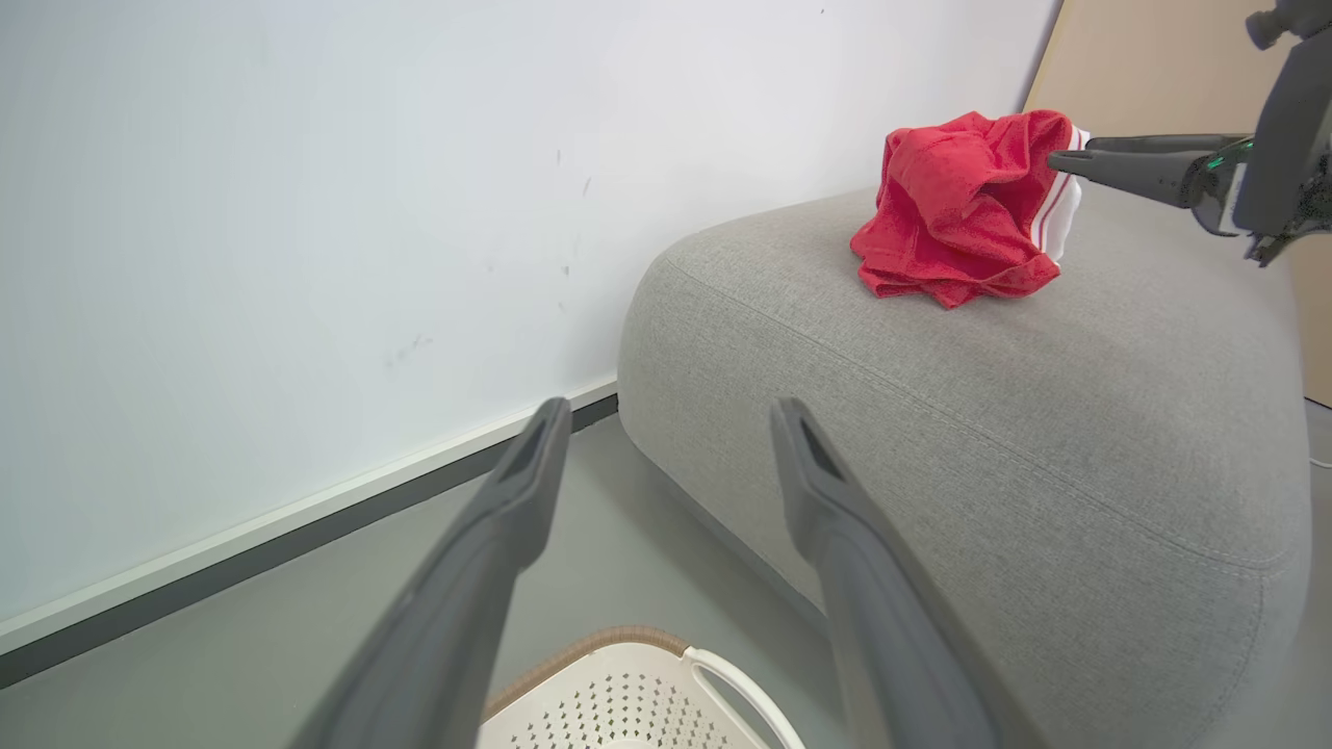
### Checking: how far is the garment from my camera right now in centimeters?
36.6 cm

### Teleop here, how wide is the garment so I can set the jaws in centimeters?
15.6 cm

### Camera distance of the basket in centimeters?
38.3 cm

